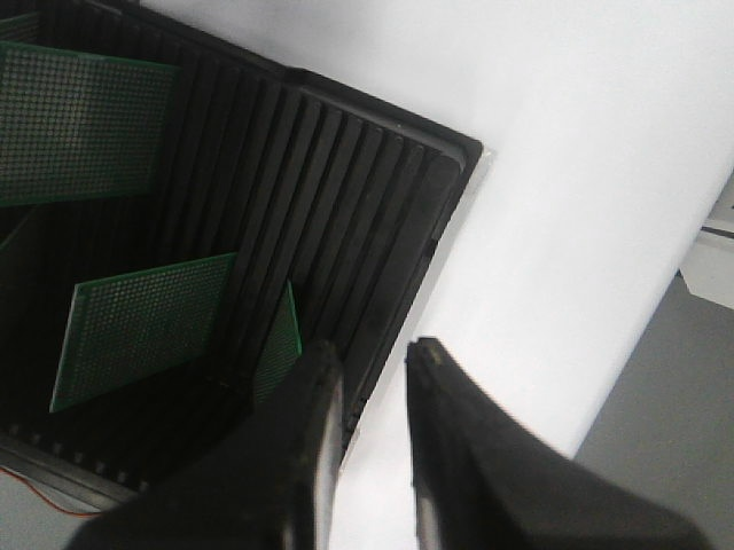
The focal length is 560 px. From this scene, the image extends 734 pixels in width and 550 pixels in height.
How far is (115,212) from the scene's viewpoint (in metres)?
0.267

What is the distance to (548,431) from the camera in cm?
29.5

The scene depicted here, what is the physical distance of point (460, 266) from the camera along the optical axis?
0.923 ft

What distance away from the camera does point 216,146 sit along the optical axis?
251 mm

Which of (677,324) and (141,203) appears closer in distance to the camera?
(141,203)

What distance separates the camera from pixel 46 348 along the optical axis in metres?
0.259

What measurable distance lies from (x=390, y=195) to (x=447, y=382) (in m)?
0.148

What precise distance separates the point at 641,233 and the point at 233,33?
0.706ft

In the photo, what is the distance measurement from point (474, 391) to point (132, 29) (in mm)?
219

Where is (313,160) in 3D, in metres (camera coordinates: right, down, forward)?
(-0.024, -0.039, 0.245)

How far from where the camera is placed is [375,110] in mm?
261

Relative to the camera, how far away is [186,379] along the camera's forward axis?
0.934 ft

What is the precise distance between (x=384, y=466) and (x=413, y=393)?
0.724 ft

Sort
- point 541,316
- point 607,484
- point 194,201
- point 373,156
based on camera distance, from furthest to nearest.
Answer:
1. point 541,316
2. point 194,201
3. point 373,156
4. point 607,484

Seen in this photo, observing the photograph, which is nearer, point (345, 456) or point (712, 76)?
point (712, 76)

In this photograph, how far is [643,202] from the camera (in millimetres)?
262

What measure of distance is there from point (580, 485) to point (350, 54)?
0.232m

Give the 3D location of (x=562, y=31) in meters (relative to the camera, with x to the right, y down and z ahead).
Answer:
(0.086, -0.096, 0.250)

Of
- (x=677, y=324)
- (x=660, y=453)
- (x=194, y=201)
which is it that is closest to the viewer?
(x=194, y=201)

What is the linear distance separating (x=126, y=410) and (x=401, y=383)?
135 mm

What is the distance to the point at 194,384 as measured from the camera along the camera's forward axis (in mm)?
284

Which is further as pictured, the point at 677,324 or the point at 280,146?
the point at 677,324

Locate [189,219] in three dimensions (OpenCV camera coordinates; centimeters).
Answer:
(-8.3, -1.4, 26.3)
